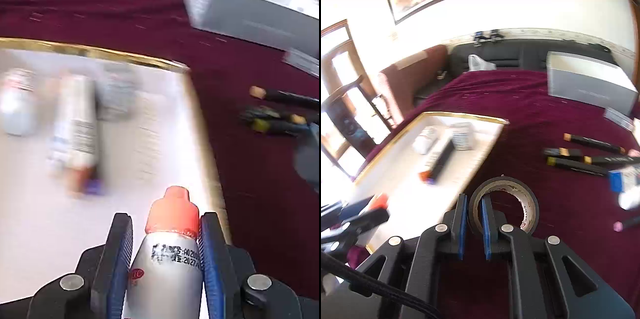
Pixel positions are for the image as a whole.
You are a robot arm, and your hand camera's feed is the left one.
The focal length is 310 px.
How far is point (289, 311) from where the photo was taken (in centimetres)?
6.5

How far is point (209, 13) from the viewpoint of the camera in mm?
488

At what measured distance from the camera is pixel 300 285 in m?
0.21

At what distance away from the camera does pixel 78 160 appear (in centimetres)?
21.3

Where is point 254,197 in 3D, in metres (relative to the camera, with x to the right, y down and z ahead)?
(0.085, 0.035, 0.270)

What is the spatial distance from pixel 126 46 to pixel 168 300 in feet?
1.23

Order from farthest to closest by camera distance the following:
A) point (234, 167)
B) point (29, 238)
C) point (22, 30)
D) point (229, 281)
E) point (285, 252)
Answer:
point (22, 30)
point (234, 167)
point (285, 252)
point (29, 238)
point (229, 281)

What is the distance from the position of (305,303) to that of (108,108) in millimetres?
241

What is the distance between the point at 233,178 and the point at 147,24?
320 mm

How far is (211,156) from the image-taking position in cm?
29.3

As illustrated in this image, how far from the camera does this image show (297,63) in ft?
1.69

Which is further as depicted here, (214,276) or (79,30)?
(79,30)

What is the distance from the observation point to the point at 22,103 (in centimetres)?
23.5

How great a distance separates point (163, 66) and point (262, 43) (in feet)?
1.04

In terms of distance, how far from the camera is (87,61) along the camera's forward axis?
0.31 meters

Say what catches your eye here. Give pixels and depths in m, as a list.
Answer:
- small box [119, 96]: 0.277 m
- long tube [75, 126]: 0.232 m
- orange cap [173, 216]: 0.111 m

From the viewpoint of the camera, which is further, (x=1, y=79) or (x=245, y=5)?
(x=245, y=5)

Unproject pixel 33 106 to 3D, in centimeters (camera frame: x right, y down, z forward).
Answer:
(-10.7, -4.4, 24.6)
